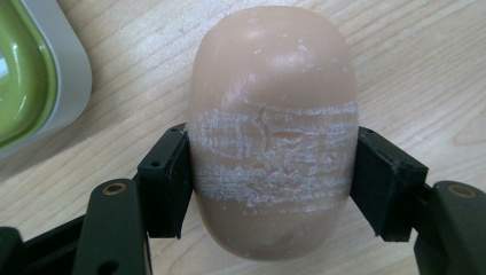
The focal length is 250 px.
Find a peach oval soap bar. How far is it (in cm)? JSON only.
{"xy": [272, 142], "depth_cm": 6.8}
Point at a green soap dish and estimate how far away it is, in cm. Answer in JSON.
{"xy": [23, 75], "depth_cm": 7.0}
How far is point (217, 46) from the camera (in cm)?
6.9
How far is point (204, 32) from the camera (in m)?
0.098
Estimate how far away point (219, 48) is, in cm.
6.9
